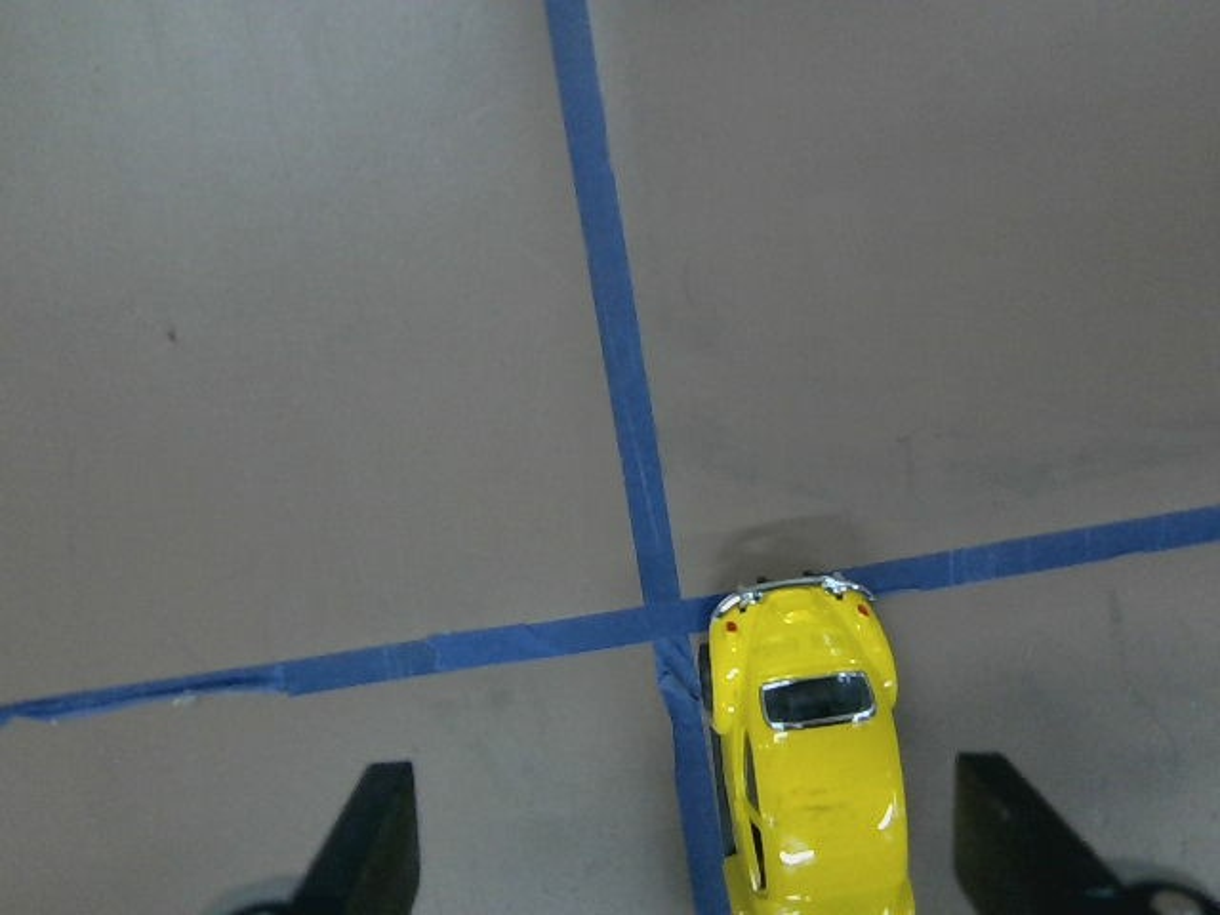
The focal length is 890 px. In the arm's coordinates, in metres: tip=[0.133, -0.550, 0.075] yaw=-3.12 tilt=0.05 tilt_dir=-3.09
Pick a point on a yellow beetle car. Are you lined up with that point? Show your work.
Yellow beetle car: pixel (813, 763)
Going straight down, the gripper lands at: (643, 641)
Error right in the picture ≈ 0.037 m
Error up in the picture ≈ -0.021 m
Picture right, in the arm's axes = (cos(yaw), sin(yaw)) = (cos(-3.12), sin(-3.12)) = (-1.000, -0.022)
Picture up, in the arm's axes = (-sin(yaw), cos(yaw)) = (0.022, -1.000)
Move = error right × picture right + error up × picture up = 0.037 × (-1.000, -0.022) + (-0.021) × (0.022, -1.000) = (-0.037, 0.020) m
Goal = tip + move = (0.133, -0.550) + (-0.037, 0.020) = (0.096, -0.530) m
Distance to move = √((-0.037)² + 0.020²) = 0.042 m
Lined up (within 0.02 m)? 0.042 ≥ 0.02, so no
